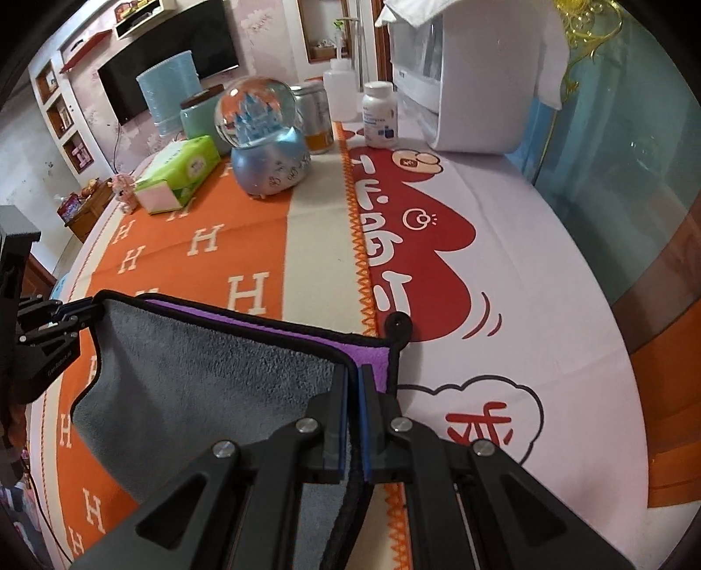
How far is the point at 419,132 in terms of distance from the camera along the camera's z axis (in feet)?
1.256

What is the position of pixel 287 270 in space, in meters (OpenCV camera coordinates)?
(-0.060, -0.028, 0.245)

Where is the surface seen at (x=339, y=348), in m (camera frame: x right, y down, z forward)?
(-0.008, 0.033, 0.182)

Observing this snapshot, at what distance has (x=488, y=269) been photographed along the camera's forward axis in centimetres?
22.7

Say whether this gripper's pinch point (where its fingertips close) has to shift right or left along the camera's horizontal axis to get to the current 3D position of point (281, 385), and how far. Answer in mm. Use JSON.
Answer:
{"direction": "left", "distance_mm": 47}

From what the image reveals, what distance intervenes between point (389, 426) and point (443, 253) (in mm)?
198

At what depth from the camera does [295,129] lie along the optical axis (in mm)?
273

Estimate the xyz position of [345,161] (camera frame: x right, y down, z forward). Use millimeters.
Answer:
(-8, -194, 338)

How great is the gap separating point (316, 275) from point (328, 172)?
17.3cm

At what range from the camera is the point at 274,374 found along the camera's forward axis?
0.170 metres

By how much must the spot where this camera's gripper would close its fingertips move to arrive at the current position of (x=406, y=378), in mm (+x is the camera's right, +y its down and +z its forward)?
(38, 19, 55)

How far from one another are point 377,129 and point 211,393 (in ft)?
1.248

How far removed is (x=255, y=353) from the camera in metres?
0.177

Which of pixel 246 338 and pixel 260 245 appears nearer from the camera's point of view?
pixel 246 338

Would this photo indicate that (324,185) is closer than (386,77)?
Yes

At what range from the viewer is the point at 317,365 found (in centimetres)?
16.7

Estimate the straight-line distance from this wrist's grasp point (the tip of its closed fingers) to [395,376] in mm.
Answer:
47

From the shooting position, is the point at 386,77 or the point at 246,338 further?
the point at 386,77

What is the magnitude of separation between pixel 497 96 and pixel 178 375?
0.465 m

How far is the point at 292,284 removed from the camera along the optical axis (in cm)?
23.6

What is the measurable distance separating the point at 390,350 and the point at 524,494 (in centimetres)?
13.2

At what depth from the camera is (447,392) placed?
175 mm

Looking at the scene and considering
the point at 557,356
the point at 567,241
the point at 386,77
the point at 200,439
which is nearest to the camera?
the point at 200,439

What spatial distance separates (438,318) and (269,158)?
24.9 centimetres

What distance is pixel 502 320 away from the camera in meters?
0.199

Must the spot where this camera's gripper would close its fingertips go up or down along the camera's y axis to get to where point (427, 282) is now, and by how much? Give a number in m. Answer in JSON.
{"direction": "up", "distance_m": 0.052}

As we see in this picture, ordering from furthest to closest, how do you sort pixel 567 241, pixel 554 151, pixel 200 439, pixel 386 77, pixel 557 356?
pixel 386 77 > pixel 554 151 > pixel 567 241 > pixel 557 356 > pixel 200 439
